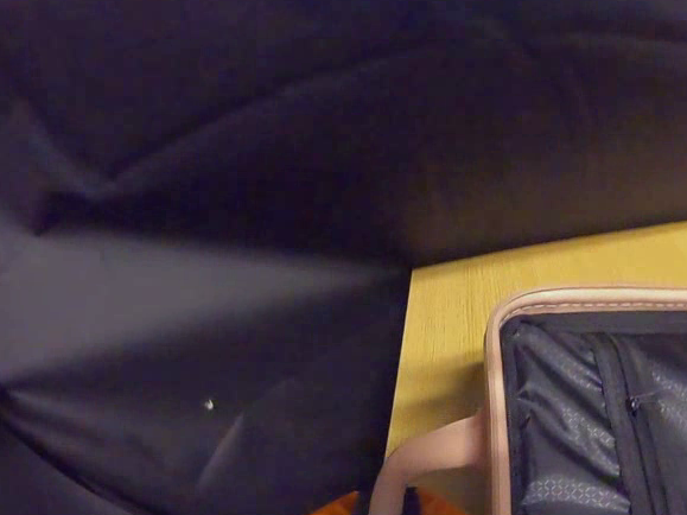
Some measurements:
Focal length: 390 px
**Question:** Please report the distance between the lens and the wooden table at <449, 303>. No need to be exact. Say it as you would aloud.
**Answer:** Four hundred millimetres

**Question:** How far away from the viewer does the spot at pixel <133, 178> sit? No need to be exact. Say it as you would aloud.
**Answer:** Three hundred nine millimetres

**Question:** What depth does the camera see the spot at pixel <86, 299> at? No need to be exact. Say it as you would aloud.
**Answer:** Three hundred seventeen millimetres

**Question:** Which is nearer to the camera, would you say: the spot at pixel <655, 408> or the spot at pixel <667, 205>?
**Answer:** The spot at pixel <655, 408>

